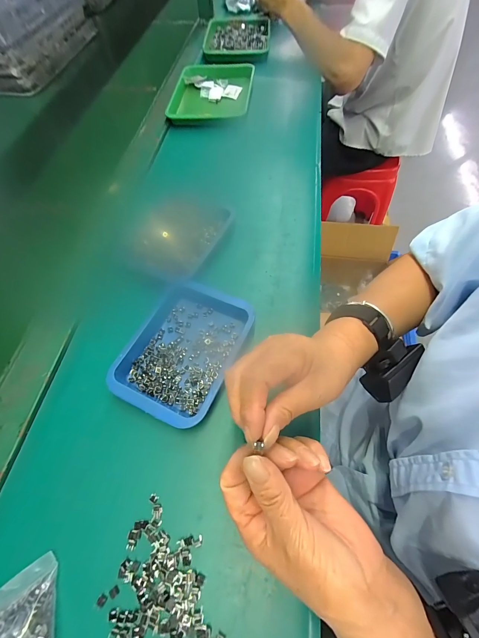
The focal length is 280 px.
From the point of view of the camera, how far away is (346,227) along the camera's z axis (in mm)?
1027

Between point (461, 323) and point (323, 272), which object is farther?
point (323, 272)

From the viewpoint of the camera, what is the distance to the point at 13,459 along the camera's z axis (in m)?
0.283

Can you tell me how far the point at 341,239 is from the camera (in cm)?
104.4

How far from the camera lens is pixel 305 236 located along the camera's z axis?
1.388 feet

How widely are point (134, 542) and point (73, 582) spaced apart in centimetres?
5.5

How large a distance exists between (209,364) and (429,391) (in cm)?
21.1

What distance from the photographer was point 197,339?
338 mm

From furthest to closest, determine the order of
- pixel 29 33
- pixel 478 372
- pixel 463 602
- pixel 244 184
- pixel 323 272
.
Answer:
pixel 323 272, pixel 29 33, pixel 244 184, pixel 478 372, pixel 463 602

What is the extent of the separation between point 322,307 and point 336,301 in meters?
0.061

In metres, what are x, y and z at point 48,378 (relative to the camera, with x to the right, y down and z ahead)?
(-0.218, 0.068, 0.325)

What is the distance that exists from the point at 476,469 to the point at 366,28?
81.6 cm

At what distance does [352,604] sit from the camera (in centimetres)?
16.3

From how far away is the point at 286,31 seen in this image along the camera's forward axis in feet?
2.308

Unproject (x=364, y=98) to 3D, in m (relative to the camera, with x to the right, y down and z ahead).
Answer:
(0.367, -0.649, 0.834)

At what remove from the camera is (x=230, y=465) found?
20.1 cm

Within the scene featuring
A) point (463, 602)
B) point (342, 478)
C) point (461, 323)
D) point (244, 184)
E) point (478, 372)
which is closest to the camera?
point (463, 602)

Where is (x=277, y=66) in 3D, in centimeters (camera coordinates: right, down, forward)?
(9.5, -62.5, 70.2)

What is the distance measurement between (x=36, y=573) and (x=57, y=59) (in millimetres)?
1052

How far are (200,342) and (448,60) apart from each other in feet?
3.219

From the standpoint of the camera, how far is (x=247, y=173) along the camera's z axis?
0.510m

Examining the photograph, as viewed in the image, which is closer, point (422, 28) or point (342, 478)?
point (342, 478)

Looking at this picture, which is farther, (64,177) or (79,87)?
(64,177)
